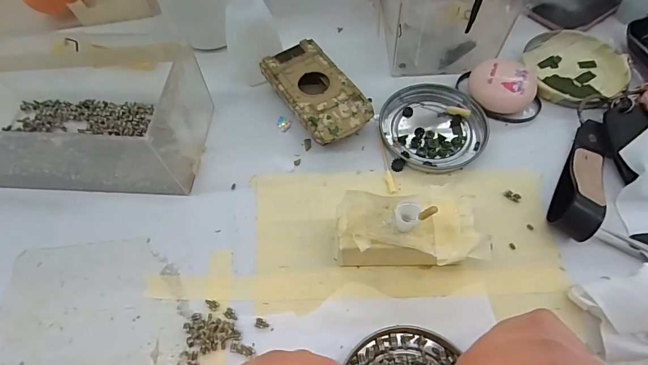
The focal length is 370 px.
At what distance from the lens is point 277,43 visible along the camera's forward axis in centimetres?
31.0

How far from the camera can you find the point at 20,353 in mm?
225

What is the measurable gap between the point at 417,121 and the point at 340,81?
10.5 centimetres

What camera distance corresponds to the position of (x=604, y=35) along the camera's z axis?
0.323m

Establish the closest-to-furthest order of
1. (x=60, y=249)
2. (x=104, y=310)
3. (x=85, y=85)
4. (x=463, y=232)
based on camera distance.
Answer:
1. (x=463, y=232)
2. (x=104, y=310)
3. (x=60, y=249)
4. (x=85, y=85)

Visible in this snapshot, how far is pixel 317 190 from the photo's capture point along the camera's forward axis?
0.269m

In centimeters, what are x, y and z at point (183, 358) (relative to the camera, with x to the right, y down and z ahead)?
(-8.2, 10.2, 21.7)

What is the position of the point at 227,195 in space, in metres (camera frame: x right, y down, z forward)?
(-0.070, 0.009, 0.270)

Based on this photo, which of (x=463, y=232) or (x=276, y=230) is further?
(x=276, y=230)

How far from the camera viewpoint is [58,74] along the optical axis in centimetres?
30.2

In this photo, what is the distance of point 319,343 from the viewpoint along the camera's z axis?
0.712 feet

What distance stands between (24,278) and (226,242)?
0.136 meters

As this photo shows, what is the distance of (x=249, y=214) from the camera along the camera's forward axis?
0.858 feet

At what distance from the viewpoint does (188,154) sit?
11.16 inches

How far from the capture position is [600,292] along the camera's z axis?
0.680ft

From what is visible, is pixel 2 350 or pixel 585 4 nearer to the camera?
pixel 2 350

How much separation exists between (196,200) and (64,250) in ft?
0.309

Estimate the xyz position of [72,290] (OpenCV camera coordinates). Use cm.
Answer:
(-16.4, 7.0, 24.3)

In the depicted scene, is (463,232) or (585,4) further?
(585,4)

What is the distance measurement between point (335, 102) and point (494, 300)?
16.9 centimetres

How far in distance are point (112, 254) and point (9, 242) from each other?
78 mm

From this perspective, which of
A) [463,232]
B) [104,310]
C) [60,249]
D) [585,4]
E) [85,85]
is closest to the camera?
[463,232]

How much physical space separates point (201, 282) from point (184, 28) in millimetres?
214
